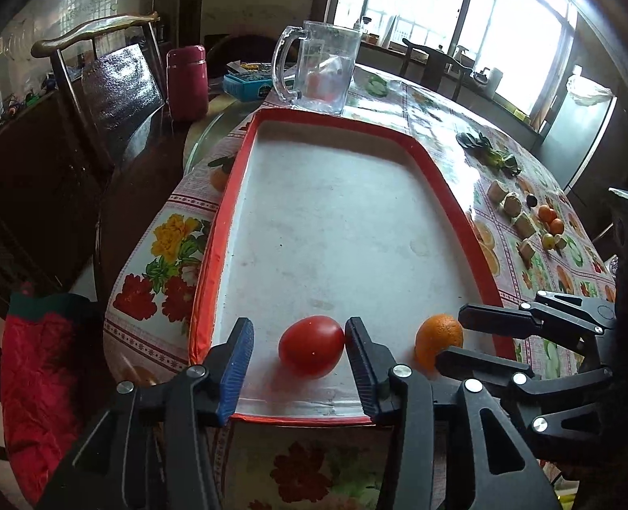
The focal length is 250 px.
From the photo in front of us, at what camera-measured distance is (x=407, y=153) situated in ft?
0.966

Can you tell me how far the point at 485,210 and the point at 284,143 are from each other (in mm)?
281

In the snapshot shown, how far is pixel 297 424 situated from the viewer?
0.292ft

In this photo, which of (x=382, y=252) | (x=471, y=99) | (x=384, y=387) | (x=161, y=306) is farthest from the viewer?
(x=471, y=99)

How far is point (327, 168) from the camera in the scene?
9.73 inches

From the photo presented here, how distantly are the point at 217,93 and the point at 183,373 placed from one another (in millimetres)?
551

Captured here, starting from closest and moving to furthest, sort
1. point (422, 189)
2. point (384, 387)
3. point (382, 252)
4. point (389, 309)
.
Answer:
point (384, 387) < point (389, 309) < point (382, 252) < point (422, 189)

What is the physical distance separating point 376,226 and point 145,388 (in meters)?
0.198

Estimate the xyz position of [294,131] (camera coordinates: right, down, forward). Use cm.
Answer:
(-2.2, -14.9, 27.3)

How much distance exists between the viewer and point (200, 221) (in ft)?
0.598

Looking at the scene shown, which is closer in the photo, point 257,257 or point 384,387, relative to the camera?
point 384,387

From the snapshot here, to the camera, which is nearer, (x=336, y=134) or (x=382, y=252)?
(x=382, y=252)

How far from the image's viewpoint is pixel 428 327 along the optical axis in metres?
0.134

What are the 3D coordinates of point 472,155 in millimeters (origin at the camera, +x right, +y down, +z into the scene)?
(314, -195, 392)

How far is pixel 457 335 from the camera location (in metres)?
0.127

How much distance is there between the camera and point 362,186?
0.789 ft

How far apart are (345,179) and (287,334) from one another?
174 mm

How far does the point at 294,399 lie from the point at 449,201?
0.228 m

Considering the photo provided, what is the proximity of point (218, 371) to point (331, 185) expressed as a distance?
7.69 inches

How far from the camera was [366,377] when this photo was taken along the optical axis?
8.0 cm

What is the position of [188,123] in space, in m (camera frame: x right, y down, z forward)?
(-0.208, -0.224, 0.340)

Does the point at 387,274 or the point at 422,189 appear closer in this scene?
the point at 387,274

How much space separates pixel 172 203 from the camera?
7.41 inches
